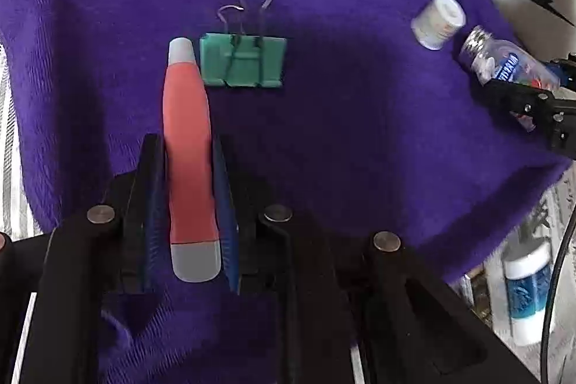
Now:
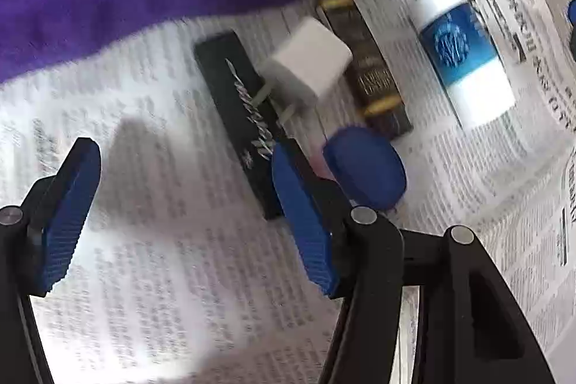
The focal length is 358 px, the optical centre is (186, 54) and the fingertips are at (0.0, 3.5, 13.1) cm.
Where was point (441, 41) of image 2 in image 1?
[517, 294]
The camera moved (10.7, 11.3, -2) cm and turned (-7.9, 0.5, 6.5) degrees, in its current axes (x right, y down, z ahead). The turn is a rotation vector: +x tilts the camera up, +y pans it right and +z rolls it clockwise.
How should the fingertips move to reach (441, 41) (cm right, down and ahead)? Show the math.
Match in image 1: (517, 294)
Lens distortion: too large to triangulate
Estimated depth ~ 14.7 cm
Right of the camera ~ 12.9 cm
Down from the camera ~ -0.7 cm
Offset = (right, down, depth) - fingertips = (12.9, -0.7, 14.7) - (0.0, 3.5, 13.1) = (12.9, -4.2, 1.6) cm
Between the fingers? no
